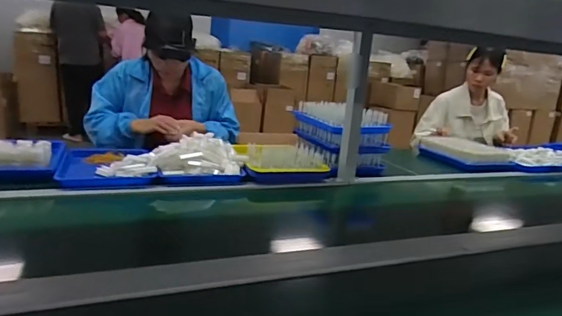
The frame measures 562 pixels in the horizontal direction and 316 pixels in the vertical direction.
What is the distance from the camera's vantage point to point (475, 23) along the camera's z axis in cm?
183.3

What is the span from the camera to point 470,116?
6.725 ft

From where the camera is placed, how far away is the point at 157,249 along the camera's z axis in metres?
1.83

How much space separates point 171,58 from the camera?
55.22 inches

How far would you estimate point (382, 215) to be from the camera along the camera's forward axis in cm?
160.7

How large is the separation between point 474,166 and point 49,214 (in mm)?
1372

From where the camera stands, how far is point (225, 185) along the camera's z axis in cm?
123.0

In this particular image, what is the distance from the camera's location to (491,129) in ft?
6.69

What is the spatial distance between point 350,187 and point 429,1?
97.9cm

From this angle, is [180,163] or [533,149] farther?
[533,149]

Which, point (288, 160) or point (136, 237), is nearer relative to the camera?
point (288, 160)

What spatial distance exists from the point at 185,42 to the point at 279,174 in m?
0.54

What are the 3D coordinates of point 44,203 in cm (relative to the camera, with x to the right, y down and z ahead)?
(-58.8, 11.3, 111.8)

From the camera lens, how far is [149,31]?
140.5 cm

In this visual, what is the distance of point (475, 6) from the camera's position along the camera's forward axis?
1.81m

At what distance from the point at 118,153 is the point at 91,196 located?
0.923ft

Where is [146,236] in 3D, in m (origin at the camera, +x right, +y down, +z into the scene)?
(-0.542, 0.318, 1.819)

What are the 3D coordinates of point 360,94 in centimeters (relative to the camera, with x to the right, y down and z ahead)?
(22.3, -17.8, 126.3)

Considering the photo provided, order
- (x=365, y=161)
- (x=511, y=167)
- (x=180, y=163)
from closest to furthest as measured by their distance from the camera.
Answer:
(x=180, y=163) → (x=365, y=161) → (x=511, y=167)

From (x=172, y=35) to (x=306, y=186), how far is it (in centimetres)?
63.0

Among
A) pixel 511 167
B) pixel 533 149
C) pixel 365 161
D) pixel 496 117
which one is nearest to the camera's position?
pixel 365 161

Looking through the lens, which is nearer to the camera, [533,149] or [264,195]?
[264,195]

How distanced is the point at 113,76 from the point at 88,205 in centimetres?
55.0
